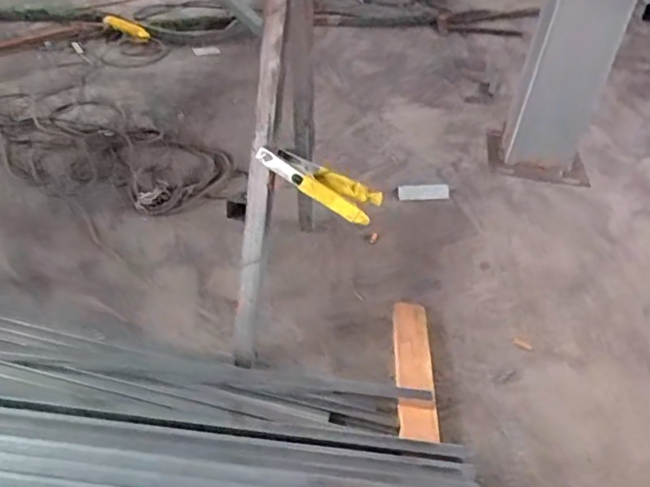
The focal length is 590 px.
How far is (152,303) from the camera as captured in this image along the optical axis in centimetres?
110.5

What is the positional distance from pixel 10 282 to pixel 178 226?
0.355 m

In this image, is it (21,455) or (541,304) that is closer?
(21,455)

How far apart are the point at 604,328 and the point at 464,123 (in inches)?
35.23

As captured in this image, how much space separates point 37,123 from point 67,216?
56.0cm

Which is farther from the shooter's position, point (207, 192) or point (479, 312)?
point (207, 192)

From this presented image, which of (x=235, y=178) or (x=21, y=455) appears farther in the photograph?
(x=235, y=178)

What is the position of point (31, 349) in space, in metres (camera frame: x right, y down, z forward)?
(-0.493, 0.179, 0.985)

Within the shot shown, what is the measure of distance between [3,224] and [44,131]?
481mm

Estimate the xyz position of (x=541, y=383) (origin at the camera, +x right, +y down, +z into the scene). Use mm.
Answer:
(374, 243, 1015)

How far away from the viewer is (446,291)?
117.9cm

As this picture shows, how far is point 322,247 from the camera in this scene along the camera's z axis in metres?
1.294

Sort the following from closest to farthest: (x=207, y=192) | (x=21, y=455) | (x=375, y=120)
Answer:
(x=21, y=455) < (x=207, y=192) < (x=375, y=120)

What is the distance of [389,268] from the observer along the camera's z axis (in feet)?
4.021

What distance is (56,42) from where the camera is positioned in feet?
7.649

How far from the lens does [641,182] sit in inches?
61.35

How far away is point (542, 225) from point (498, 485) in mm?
695

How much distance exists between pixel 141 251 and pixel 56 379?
363 millimetres

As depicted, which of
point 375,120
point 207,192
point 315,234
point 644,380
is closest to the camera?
point 644,380

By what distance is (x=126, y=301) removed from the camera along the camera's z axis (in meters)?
1.110

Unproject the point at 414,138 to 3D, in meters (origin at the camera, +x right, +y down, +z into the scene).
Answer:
(0.269, -0.315, 1.764)

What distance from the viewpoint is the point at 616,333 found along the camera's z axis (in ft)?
3.667

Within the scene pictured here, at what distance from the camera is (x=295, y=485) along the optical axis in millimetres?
744
